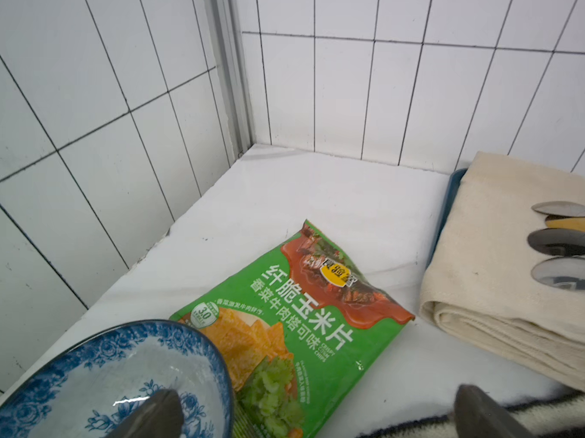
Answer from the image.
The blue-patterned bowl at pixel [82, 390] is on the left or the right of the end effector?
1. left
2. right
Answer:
1.
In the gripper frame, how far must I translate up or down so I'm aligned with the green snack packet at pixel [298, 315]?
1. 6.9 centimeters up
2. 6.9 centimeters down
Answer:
2.
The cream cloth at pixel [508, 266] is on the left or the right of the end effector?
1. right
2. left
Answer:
1.
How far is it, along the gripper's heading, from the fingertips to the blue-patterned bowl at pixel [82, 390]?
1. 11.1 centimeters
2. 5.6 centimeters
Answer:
2.
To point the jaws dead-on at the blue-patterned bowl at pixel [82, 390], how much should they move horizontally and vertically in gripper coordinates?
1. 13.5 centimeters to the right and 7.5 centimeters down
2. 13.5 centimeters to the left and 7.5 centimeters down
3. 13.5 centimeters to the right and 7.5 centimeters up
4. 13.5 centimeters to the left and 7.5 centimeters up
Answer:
2.
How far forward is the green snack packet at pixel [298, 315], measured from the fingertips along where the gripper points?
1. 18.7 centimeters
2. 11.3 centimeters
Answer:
2.
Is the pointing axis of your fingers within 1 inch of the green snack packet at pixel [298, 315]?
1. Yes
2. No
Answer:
2.
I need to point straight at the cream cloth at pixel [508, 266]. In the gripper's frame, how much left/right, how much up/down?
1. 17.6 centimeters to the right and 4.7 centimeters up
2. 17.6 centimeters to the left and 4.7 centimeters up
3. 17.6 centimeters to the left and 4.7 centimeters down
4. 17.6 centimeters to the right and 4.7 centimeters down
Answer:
4.
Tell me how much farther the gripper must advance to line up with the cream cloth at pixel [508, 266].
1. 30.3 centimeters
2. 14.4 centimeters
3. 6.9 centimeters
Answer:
2.
